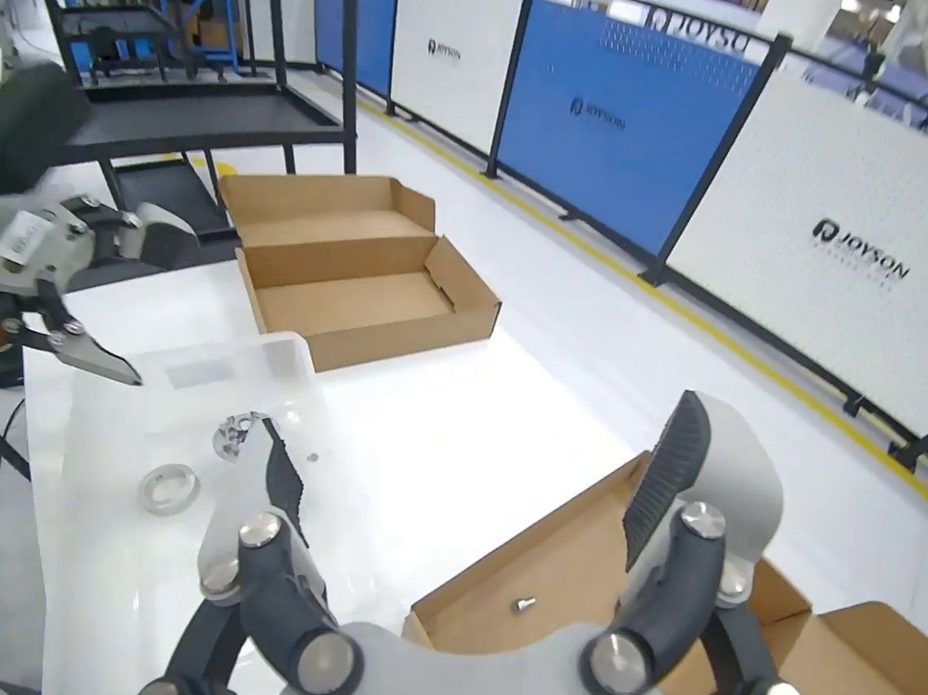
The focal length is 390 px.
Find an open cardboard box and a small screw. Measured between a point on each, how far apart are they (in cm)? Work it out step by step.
Open cardboard box: at (365, 276), depth ≈ 66.0 cm
Small screw: at (524, 602), depth ≈ 34.1 cm
Difference in the image plane ≈ 43.9 cm
Depth difference = 66.0 - 34.1 = 31.9 cm
Total distance = √(difference in the image plane² + depth difference²) = √(43.9² + 31.9²) = 54.3 cm
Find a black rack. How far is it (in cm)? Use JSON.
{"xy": [184, 113], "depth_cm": 63.1}
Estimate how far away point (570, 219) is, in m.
2.220
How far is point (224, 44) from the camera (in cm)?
260.4
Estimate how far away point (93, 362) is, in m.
0.240
